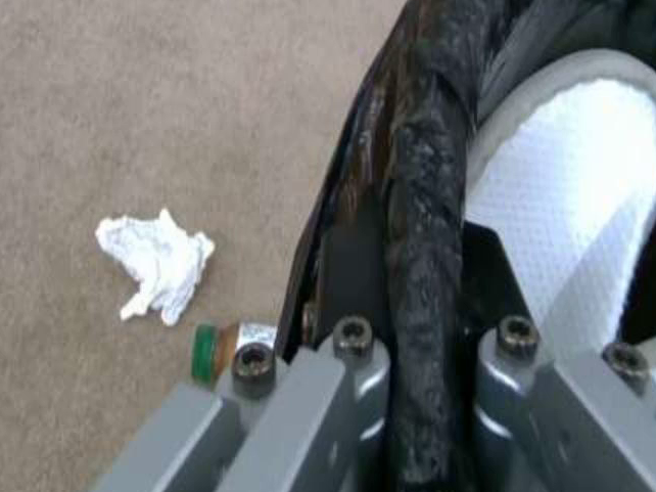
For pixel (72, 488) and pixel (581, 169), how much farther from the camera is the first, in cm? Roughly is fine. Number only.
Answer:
26
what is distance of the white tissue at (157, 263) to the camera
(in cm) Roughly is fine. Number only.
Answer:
53
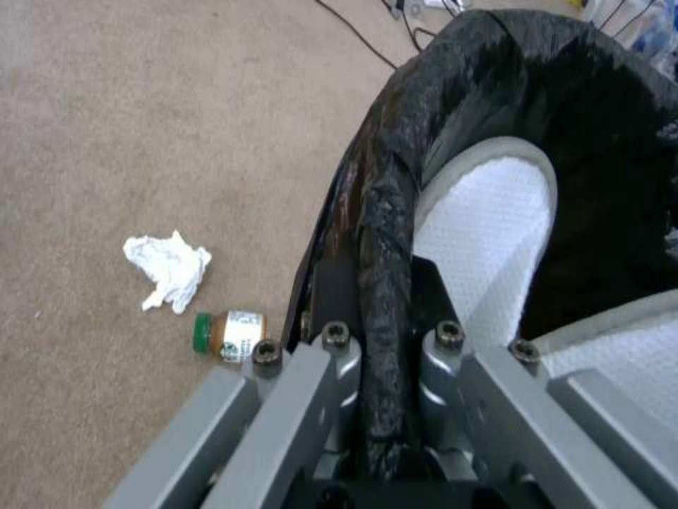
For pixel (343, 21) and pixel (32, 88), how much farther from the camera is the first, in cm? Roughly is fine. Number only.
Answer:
52
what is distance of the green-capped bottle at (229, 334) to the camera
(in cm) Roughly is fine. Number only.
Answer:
45
